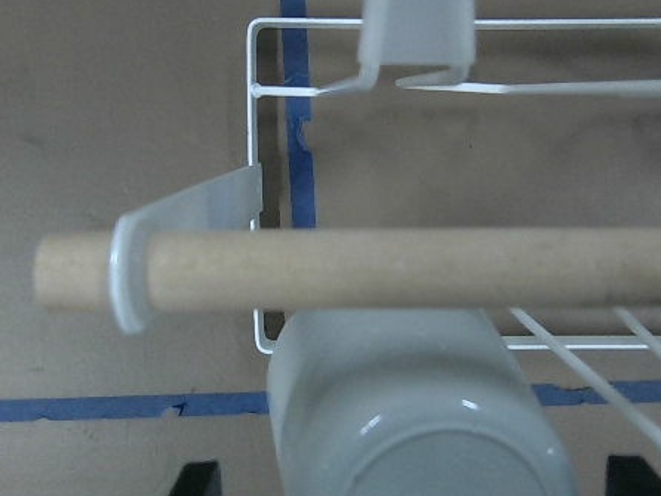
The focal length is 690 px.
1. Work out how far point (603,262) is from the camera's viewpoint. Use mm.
108
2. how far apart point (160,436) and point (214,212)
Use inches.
6
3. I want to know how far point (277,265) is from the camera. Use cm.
11
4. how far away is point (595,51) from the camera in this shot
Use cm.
27
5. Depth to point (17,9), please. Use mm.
275
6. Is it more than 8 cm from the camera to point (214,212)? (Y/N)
Y
